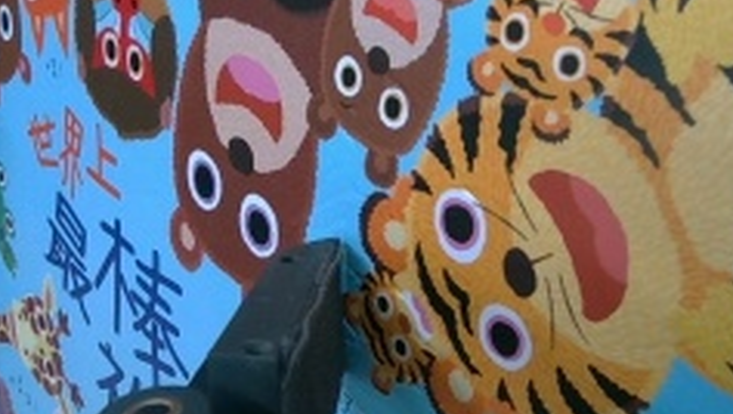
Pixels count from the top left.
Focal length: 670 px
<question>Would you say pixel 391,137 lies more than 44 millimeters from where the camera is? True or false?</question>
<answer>true</answer>
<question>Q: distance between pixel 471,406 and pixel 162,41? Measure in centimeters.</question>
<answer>About 9.3 centimeters apart.</answer>
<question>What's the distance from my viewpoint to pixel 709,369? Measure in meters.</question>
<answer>Looks like 0.065 meters.</answer>
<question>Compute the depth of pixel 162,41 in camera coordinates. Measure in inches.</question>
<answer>Roughly 5.4 inches.</answer>
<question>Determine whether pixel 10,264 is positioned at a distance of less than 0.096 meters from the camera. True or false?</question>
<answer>false</answer>
